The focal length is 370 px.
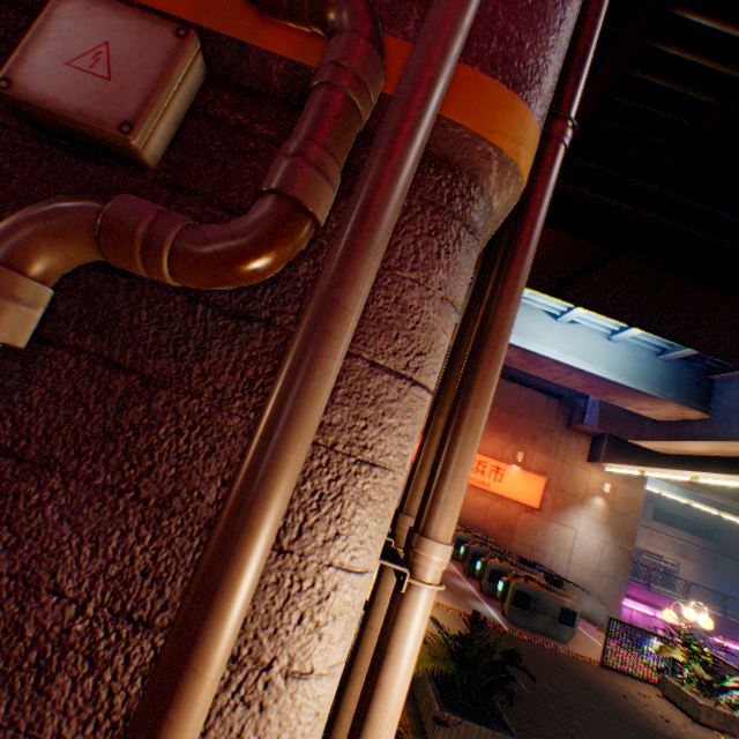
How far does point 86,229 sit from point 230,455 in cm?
92

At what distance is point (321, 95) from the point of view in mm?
1379

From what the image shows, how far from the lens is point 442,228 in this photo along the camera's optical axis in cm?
170

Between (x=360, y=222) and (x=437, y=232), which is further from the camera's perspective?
(x=437, y=232)

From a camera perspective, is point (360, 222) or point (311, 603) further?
point (311, 603)

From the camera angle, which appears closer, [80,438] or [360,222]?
[360,222]

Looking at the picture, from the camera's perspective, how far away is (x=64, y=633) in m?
1.28

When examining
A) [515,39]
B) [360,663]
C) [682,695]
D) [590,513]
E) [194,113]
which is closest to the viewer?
[194,113]

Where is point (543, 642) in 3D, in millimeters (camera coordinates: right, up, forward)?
(4431, -6963, 9422)

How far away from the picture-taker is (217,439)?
1.43 metres

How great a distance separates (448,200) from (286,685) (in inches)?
81.7

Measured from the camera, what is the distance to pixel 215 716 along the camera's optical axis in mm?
1270

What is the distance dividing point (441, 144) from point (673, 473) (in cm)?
1808

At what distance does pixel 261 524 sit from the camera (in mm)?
1087

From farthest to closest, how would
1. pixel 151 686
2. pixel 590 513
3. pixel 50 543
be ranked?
pixel 590 513 > pixel 50 543 > pixel 151 686

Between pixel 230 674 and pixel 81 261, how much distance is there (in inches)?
61.3

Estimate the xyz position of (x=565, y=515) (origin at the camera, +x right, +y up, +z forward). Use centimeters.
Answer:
(974, -727, 1839)

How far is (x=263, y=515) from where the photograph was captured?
1.09 m

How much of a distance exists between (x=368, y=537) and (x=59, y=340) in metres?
1.46

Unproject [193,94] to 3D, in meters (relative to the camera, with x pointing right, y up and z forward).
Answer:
(-0.80, 1.25, 1.67)

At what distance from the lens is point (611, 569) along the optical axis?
1808 cm

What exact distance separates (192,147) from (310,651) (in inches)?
84.1

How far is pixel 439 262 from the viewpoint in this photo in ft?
5.51
